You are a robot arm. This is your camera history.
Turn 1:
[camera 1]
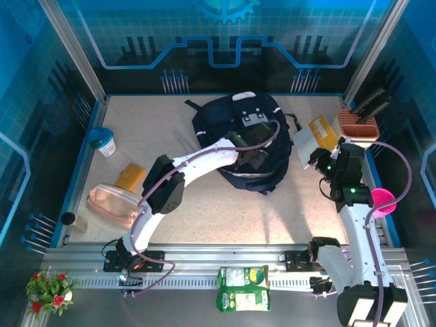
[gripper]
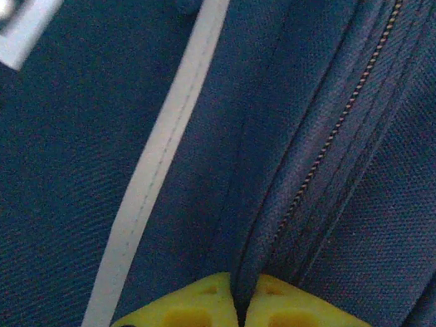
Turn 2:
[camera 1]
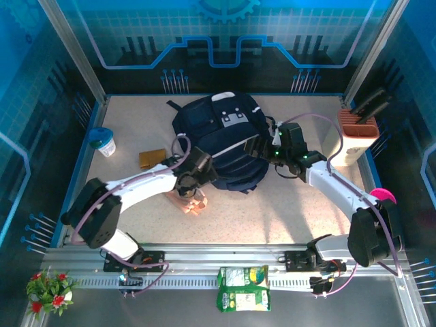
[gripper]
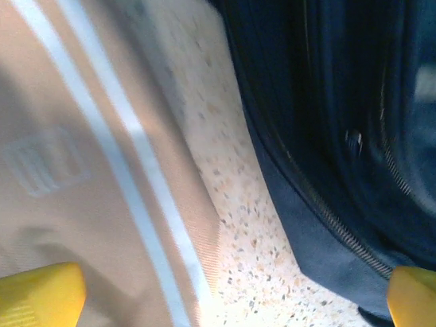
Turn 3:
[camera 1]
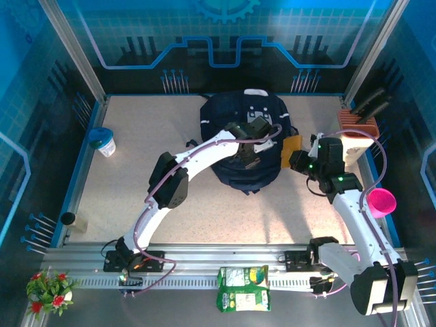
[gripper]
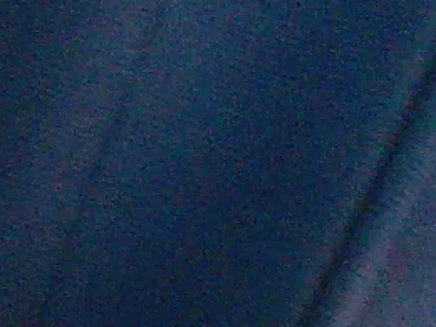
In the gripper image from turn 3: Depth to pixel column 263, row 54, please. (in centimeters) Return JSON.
{"answer_cm": 8.5}
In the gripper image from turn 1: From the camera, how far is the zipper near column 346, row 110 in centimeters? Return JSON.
{"answer_cm": 7.8}
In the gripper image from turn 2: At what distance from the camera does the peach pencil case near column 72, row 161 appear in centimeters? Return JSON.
{"answer_cm": 14.2}
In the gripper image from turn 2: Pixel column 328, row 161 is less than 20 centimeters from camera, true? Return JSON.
{"answer": true}
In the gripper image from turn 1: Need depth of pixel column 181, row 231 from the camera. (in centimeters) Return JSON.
{"answer_cm": 11.8}
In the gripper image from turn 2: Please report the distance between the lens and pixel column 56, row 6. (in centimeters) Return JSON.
{"answer_cm": 13.2}
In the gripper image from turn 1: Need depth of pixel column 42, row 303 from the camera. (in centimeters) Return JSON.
{"answer_cm": 11.9}
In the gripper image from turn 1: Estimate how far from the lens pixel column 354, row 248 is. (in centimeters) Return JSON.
{"answer_cm": 8.9}
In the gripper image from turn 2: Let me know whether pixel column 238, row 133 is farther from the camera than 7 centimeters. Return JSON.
{"answer": true}
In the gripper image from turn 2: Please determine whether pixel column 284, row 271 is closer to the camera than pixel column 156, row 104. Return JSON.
{"answer": false}
